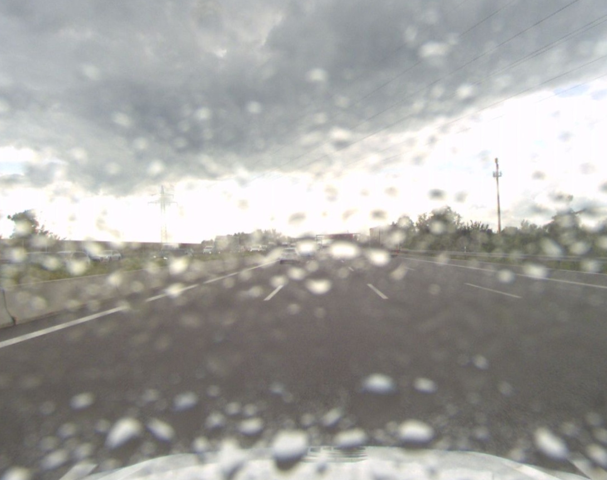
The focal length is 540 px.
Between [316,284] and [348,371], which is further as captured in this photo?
[316,284]

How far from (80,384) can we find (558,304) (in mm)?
11393

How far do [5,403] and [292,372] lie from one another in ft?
10.2

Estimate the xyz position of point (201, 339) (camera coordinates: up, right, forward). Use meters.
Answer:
(-1.65, -1.67, 9.10)

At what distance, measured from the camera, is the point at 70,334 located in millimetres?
10226

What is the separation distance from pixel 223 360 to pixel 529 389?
12.7 feet

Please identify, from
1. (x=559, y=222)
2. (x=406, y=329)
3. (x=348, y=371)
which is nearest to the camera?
(x=348, y=371)

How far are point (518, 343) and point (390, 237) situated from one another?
5689cm

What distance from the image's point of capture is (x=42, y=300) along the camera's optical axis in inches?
507

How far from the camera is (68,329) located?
35.5 ft

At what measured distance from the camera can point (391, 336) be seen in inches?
360

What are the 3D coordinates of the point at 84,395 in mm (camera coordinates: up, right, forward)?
(-1659, -2343, 5884)

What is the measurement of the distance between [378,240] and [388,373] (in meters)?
58.8

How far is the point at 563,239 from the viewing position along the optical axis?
46.7m

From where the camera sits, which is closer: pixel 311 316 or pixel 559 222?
pixel 311 316

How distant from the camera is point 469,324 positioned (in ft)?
33.7

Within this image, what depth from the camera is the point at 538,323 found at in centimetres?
1015

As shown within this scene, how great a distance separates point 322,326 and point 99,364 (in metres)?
4.32

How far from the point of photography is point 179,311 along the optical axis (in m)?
13.5

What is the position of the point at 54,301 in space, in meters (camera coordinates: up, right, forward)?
(-1.49, -6.07, 13.42)

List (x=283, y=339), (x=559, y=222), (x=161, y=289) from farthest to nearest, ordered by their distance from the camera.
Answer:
(x=559, y=222) → (x=161, y=289) → (x=283, y=339)

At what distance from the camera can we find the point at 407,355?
7473 millimetres

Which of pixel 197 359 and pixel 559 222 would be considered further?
pixel 559 222
